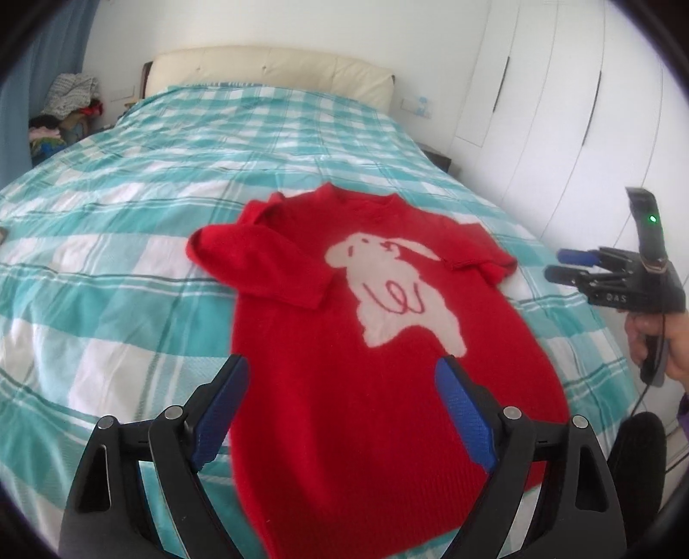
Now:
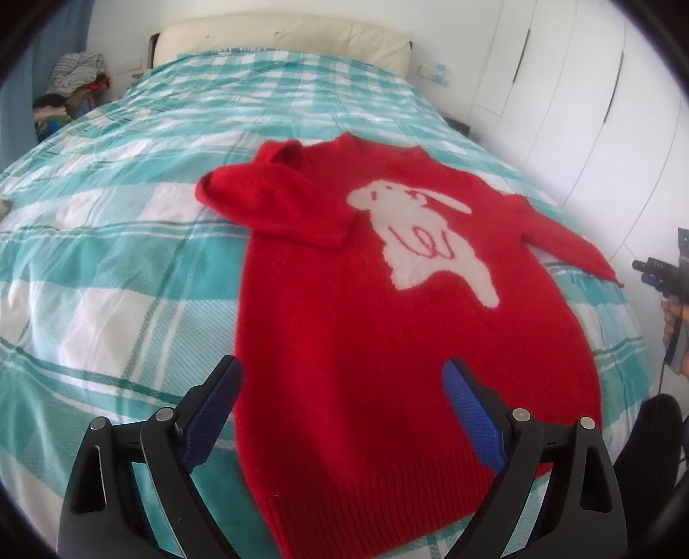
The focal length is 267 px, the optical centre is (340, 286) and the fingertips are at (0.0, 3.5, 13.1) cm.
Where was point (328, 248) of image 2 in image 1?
[308, 309]
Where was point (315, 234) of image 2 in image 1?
[296, 297]
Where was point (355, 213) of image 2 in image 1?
[332, 273]
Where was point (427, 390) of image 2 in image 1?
[395, 436]
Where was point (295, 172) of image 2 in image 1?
[277, 234]
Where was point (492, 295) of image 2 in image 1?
[459, 345]
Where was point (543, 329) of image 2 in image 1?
[510, 371]
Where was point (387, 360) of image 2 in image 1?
[360, 413]
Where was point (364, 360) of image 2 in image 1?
[339, 413]
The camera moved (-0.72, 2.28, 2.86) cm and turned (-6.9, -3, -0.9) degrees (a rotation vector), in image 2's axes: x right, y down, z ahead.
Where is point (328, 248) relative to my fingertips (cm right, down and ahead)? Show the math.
Match in image 1: (308, 309)
Lens distortion: small
Without the rotation = (308, 309) rotated by (6.9, 3, 0.9) degrees = (322, 276)
Shift in y = 276 - 248 = 28 px
Pixels from centre = 276 - 286 = -10 px
Depth = (focal length · move down - pixels from centre · move ahead) / shift = (267 · 2.28 - (-10) · 2.86) / 28 = (608.76 - (-28.6)) / 28 = 637.36 / 28 = 22.8 cm
Right of the camera = (x - centre x) · depth / focal length = (328 - 340) · 22.8 / 267 = -1.0 cm
Down from the camera = (y - centre y) · depth / focal length = (248 - 286) · 22.8 / 267 = -3.2 cm
From the fingertips = (right, down, depth) - fingertips = (-1.0, -3.2, 22.8) - (0.0, 3.5, 13.1) = (-1.0, -6.7, 9.7) cm
Between the fingers? no
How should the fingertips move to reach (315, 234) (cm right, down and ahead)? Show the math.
Match in image 1: (296, 297)
Lens distortion: small
Without the rotation = (296, 297) rotated by (6.9, 3, 0.9) degrees = (310, 264)
Shift in y = 264 - 234 = 30 px
Pixels from centre = 264 - 286 = -22 px
Depth = (focal length · move down - pixels from centre · move ahead) / shift = (267 · 2.28 - (-22) · 2.86) / 30 = (608.76 - (-62.92)) / 30 = 671.68 / 30 = 22.4 cm
Right of the camera = (x - centre x) · depth / focal length = (315 - 340) · 22.4 / 267 = -2.1 cm
Down from the camera = (y - centre y) · depth / focal length = (234 - 286) · 22.4 / 267 = -4.4 cm
From the fingertips = (right, down, depth) - fingertips = (-2.1, -4.4, 22.4) - (0.0, 3.5, 13.1) = (-2.1, -7.9, 9.3) cm
Between the fingers? no
